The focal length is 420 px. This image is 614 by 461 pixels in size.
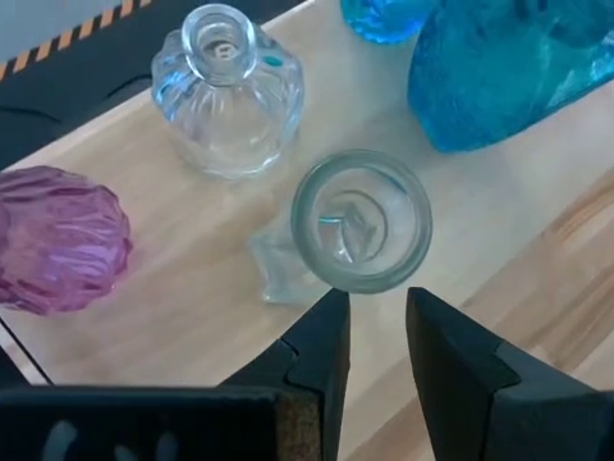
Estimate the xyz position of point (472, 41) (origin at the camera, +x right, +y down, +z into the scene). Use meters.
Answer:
(0.069, -0.078, 0.166)

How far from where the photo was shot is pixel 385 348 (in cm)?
22.4

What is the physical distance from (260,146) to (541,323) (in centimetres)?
34.1

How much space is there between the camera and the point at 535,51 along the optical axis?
0.494 feet

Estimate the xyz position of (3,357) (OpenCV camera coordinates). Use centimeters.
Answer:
(-12.1, 5.1, 17.6)

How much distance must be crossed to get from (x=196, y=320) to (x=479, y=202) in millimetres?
173

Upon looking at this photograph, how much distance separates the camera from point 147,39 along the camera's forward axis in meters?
1.235

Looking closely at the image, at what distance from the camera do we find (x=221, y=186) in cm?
22.6

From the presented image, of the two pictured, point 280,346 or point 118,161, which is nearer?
point 280,346

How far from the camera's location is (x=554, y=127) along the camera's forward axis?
25.4cm

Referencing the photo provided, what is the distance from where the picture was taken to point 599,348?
393 millimetres

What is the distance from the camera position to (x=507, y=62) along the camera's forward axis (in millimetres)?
158

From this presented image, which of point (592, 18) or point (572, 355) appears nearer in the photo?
point (592, 18)

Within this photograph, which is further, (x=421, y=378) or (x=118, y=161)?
(x=118, y=161)

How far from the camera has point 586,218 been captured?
1.347 ft

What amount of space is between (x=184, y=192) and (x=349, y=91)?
0.109 meters

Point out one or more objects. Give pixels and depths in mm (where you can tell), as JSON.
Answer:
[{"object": "chunky teal-blue glass vase", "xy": [511, 64]}, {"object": "pink ribbed vase", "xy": [44, 243], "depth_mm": 156}, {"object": "tall clear glass vase", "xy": [362, 224]}, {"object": "round clear ribbed vase", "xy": [227, 88]}]

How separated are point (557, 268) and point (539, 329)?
66 mm
